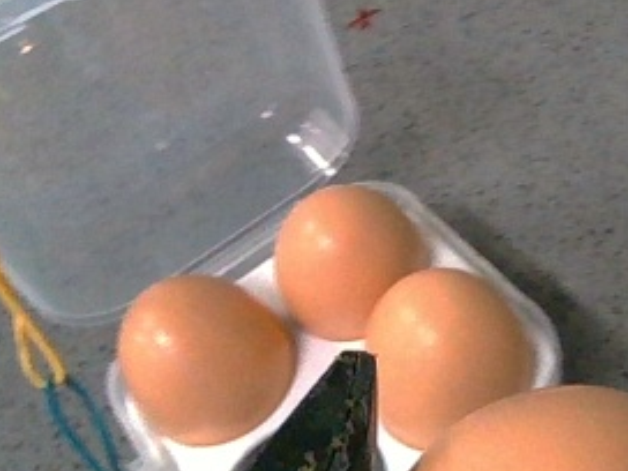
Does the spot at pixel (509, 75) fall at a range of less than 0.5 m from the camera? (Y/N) Y
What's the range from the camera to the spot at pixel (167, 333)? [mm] around 237 mm
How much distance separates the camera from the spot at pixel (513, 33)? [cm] around 36.4 cm
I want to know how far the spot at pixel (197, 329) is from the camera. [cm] around 23.8 cm
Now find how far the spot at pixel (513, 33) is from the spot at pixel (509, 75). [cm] around 2.7 cm
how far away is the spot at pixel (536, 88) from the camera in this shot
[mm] around 337 mm
